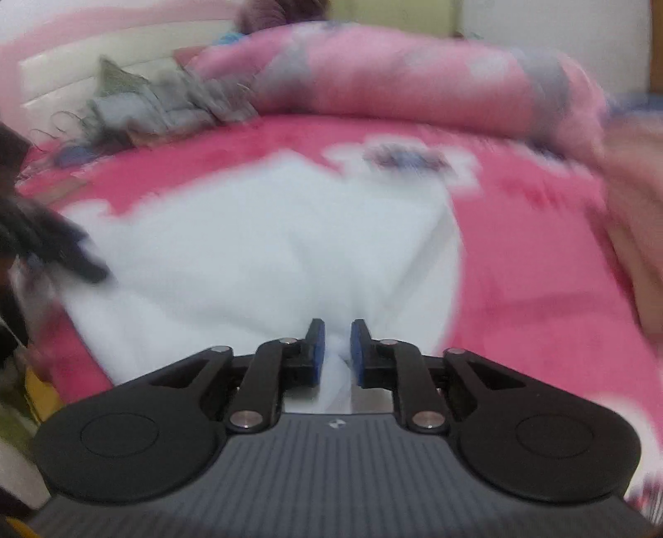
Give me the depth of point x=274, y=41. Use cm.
67.2 cm
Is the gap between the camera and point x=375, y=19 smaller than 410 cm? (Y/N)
Y
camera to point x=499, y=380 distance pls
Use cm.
7.0 cm
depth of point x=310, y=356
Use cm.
9.3 cm
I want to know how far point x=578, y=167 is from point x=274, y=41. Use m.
0.869 m
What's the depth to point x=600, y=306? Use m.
0.220 m
